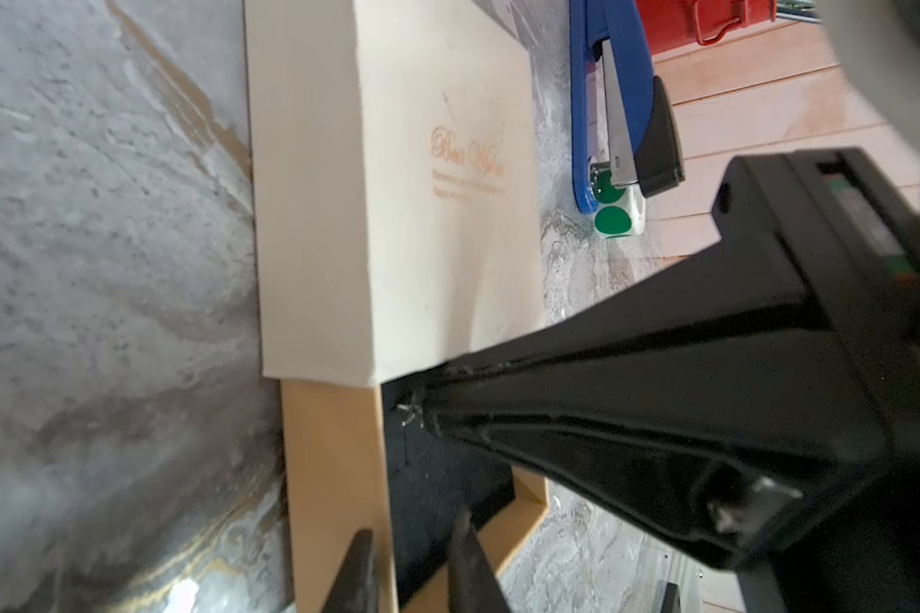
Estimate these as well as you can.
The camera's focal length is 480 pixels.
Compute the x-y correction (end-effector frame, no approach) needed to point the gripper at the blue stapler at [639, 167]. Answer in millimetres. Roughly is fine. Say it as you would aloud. Right by one hundred thirty-nine millimetres / up by seven millimetres.
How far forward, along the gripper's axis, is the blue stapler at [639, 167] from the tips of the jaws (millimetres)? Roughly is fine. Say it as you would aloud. Two hundred thirty millimetres.
